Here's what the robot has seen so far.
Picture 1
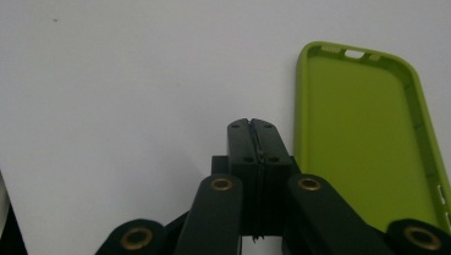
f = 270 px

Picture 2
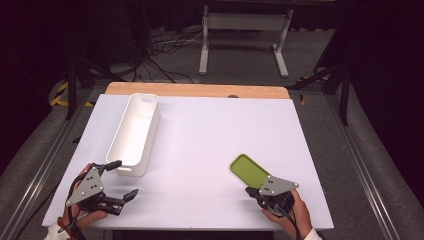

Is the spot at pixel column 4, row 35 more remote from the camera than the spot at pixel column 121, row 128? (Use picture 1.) Yep.
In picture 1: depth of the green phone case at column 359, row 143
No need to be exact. 15 cm from the camera.
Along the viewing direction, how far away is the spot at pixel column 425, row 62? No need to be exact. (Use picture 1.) Maybe 19 cm.
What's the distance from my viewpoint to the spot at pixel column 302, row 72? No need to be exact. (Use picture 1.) Somewhere near 16 cm.
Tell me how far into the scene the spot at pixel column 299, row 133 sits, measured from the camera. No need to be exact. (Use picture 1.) 14 cm from the camera.
